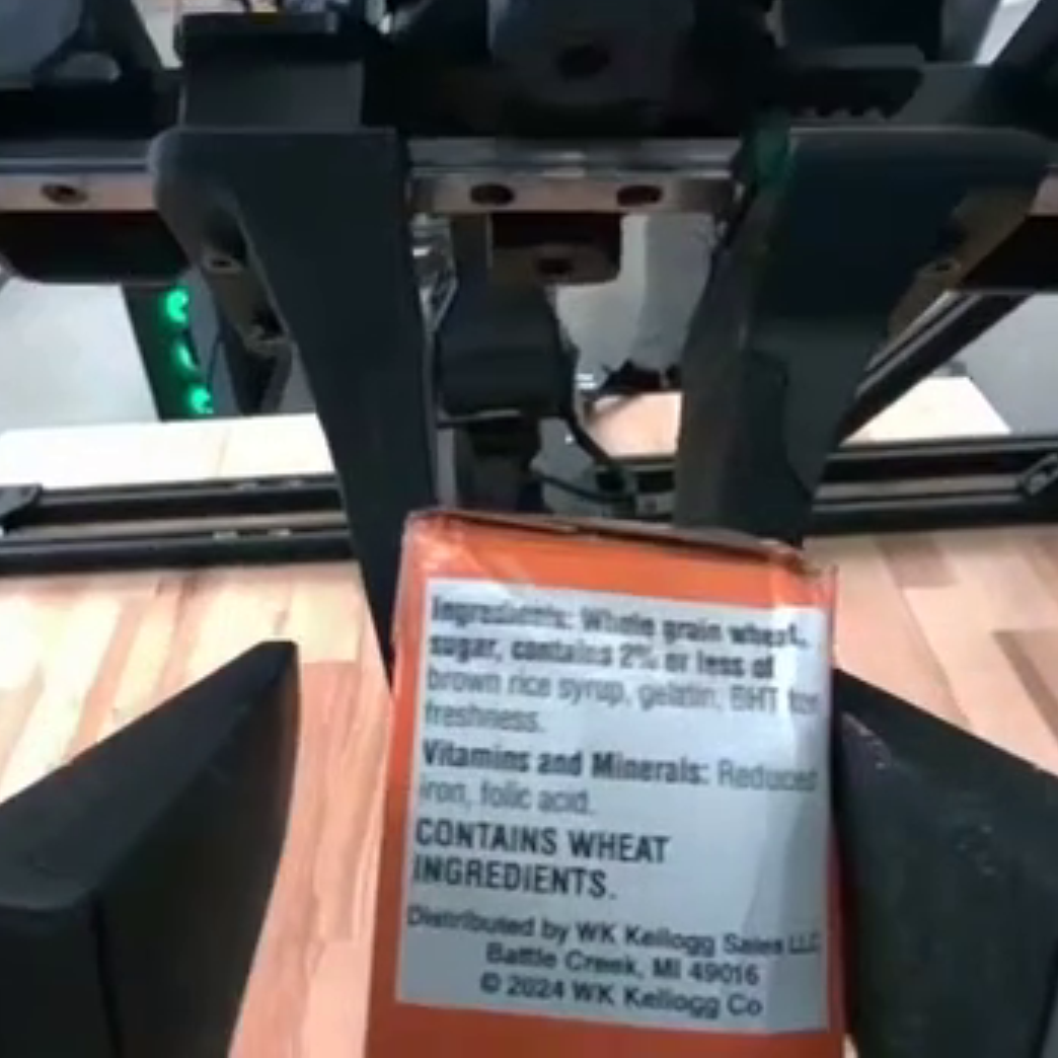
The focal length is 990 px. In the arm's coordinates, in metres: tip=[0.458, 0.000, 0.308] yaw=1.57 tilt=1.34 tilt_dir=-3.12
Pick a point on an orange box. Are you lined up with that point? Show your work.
Orange box: pixel (609, 855)
Going straight down, the gripper lands: below the image
Error right in the image: about 0.004 m
Error up in the image: about -0.031 m (measured parallel to the ground, though from here the point appears above the landing spot)
Image right, in the arm's axes = (cos(yaw), sin(yaw)) = (cos(1.57), sin(1.57)) = (0.001, 1.000)
Image up, in the arm's axes = (-sin(yaw), cos(yaw)) = (-1.000, 0.001)
Move = error right * image right + error up * image up = 0.004 * (0.001, 1.000) + (-0.031) * (-1.000, 0.001) = (0.031, 0.004) m
Goal = tip + move = (0.458, 0.000) + (0.031, 0.004) = (0.489, 0.004) m
Distance to move = sqrt(0.031^2 + 0.004^2) = 0.031 m
Lined up (within 0.02 m)? 0.031 >= 0.02, so no
